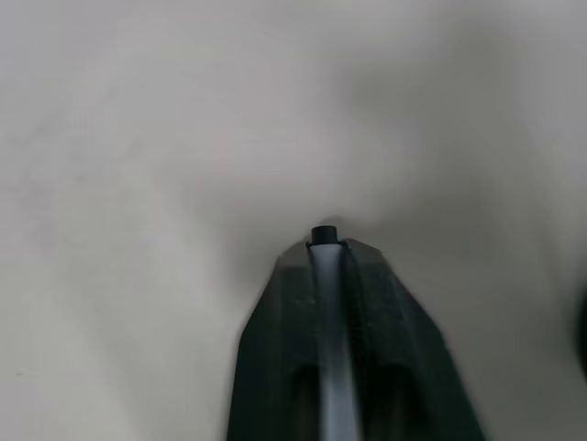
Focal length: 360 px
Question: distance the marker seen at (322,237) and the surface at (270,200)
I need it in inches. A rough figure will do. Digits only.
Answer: 1

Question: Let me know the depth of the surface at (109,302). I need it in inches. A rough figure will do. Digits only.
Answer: 4

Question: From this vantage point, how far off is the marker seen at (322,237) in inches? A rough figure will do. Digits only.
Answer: 4

